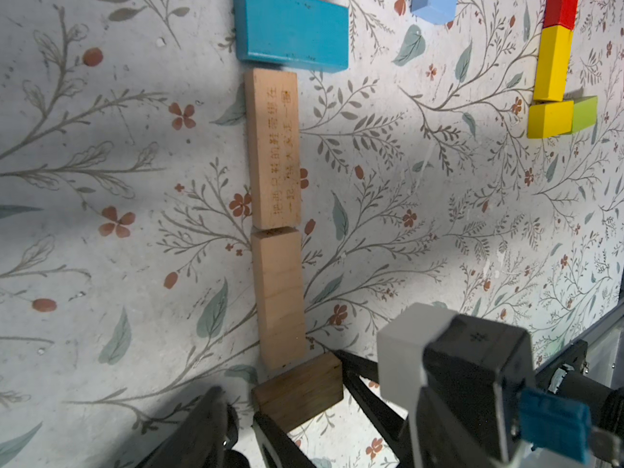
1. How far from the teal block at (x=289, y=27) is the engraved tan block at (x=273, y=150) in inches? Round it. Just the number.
2
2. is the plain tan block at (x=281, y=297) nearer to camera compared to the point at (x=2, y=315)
no
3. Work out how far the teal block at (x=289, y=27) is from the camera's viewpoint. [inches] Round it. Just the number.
6
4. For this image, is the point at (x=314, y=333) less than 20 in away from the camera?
yes
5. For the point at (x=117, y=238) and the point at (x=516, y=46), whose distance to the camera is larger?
point at (x=516, y=46)
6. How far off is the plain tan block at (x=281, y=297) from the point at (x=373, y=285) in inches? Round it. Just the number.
3
